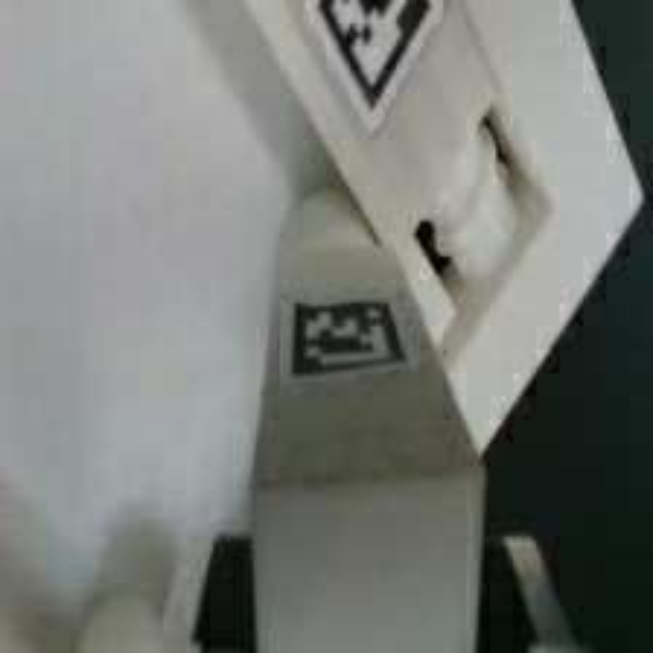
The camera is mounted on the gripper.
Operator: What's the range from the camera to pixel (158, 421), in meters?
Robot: The depth is 0.156 meters.
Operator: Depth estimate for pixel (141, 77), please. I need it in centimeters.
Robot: Somewhere near 13.2 centimeters.
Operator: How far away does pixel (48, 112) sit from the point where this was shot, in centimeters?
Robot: 13.1 centimeters, roughly.
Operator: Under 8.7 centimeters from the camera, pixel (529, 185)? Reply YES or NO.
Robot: NO.
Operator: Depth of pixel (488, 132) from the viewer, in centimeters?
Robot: Depth: 13.4 centimeters.
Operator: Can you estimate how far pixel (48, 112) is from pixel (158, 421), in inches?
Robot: Looks like 2.4 inches.
